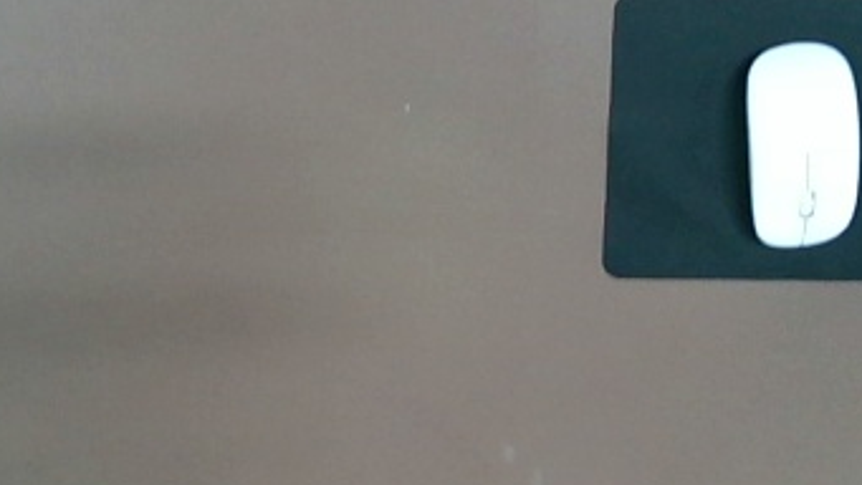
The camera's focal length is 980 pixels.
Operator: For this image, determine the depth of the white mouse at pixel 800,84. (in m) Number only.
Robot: 0.525
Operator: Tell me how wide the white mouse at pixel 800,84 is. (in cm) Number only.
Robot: 5.8
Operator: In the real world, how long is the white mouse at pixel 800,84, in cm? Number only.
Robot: 11.2
